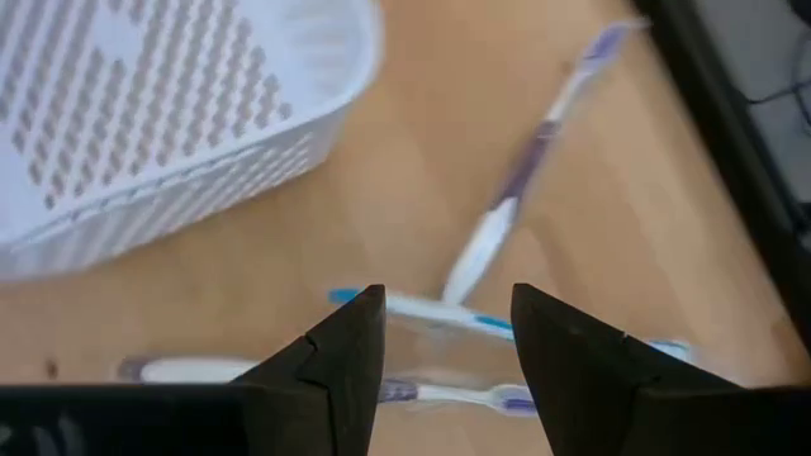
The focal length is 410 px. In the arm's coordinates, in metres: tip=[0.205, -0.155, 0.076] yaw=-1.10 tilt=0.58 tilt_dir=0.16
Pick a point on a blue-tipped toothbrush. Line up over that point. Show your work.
Blue-tipped toothbrush: pixel (431, 310)
Where the gripper would land: (398, 303)
Error right in the picture ~ 0.015 m
Error up in the picture ~ -0.003 m
Picture right, in the arm's axes = (cos(yaw), sin(yaw)) = (cos(-1.10), sin(-1.10)) = (0.454, -0.891)
Picture up, in the arm's axes = (-sin(yaw), cos(yaw)) = (0.891, 0.454)
Move = error right * picture right + error up * picture up = 0.015 * (0.454, -0.891) + (-0.003) * (0.891, 0.454) = (0.004, -0.015) m
Target = tip + move = (0.205, -0.155) + (0.004, -0.015) = (0.209, -0.170) m
Length of the move = sqrt(0.004**2 + (-0.015)**2) = 0.016 m
Lined up already (within 0.02 m)? 0.016 < 0.02, so yes
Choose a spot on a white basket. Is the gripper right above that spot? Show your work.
White basket: pixel (152, 127)
Where the gripper would land: (398, 303)
Error right in the picture ~ -0.105 m
Error up in the picture ~ 0.071 m
Picture right, in the arm's axes = (cos(yaw), sin(yaw)) = (cos(-1.10), sin(-1.10)) = (0.454, -0.891)
Picture up, in the arm's axes = (-sin(yaw), cos(yaw)) = (0.891, 0.454)
Move = error right * picture right + error up * picture up = -0.105 * (0.454, -0.891) + 0.071 * (0.891, 0.454) = (0.016, 0.126) m
Target = tip + move = (0.205, -0.155) + (0.016, 0.126) = (0.221, -0.029) m
Length of the move = sqrt(0.016**2 + 0.126**2) = 0.127 m
Lined up (within 0.02 m)? 0.127 >= 0.02, so no
